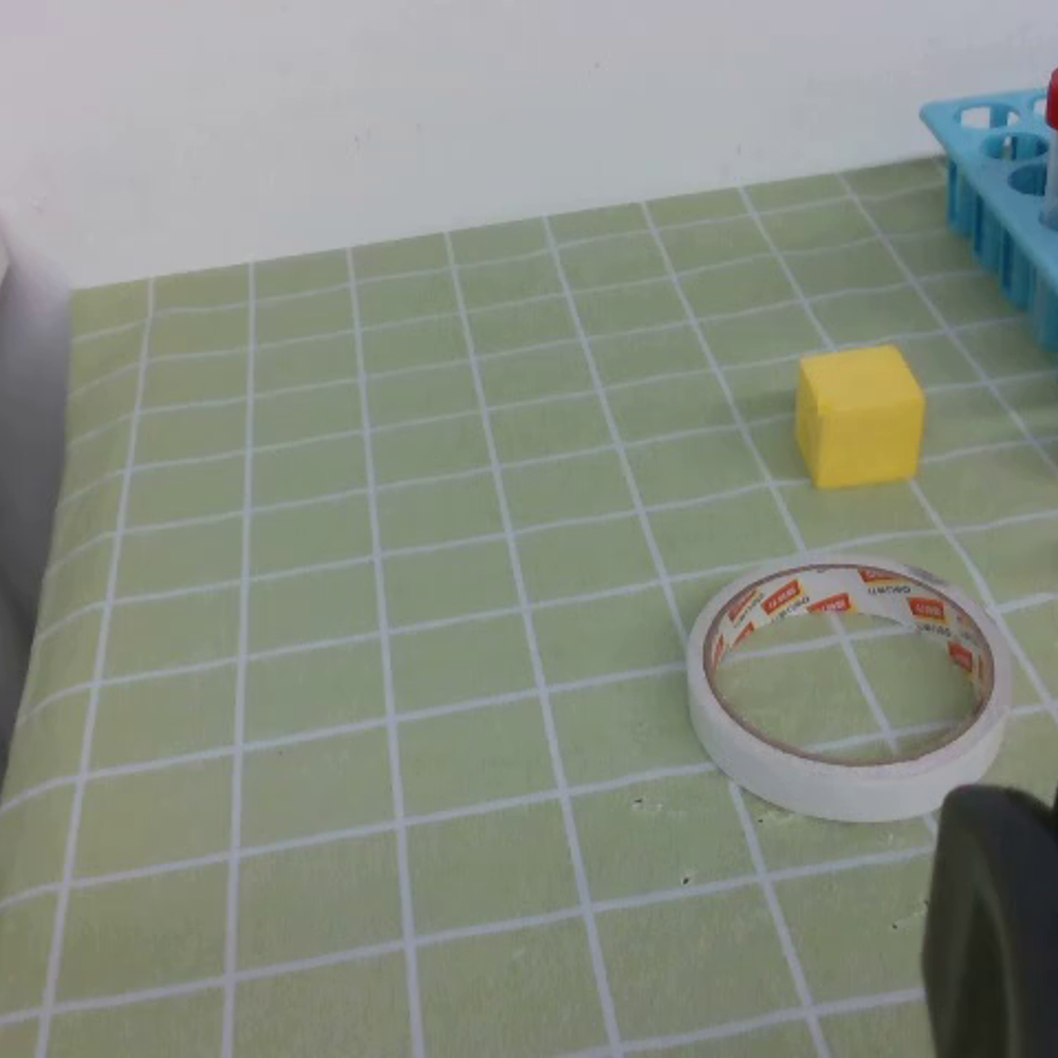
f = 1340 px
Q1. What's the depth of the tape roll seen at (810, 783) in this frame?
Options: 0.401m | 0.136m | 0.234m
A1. 0.401m

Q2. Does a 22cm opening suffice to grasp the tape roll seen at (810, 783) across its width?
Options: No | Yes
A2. Yes

